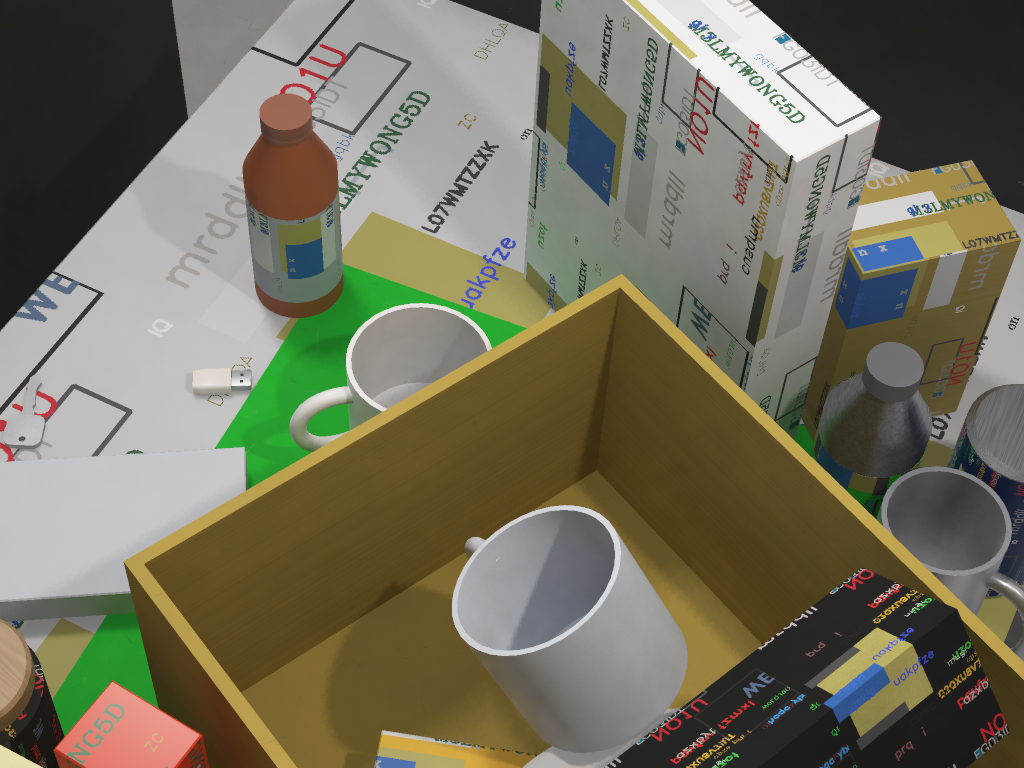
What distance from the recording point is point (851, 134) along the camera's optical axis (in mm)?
895

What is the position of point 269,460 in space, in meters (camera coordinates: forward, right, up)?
(1.106, -0.144, -0.045)

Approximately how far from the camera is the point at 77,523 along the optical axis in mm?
1048

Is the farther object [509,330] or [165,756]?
[509,330]

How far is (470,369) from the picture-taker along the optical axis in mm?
938

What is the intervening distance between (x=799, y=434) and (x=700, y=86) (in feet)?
0.94

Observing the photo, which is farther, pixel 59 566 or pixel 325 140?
pixel 325 140

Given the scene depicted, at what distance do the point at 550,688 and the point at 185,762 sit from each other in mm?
187

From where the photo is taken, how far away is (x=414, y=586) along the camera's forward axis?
1.05 m

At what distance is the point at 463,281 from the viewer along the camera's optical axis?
47.17 inches

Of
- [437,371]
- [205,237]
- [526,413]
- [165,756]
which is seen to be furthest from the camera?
[205,237]

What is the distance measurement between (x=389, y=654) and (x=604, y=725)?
0.552 ft

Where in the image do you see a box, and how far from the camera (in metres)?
(917, 282), 1.024 metres

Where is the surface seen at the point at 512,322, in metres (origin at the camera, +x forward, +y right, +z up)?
(1.179, 0.000, 0.039)

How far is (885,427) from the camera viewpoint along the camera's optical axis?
3.227 feet

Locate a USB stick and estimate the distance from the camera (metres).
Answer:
(221,381), 1.131 metres

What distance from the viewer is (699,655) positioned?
103.4cm

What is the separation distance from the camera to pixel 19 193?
143.5cm

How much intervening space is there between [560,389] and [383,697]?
0.19 meters
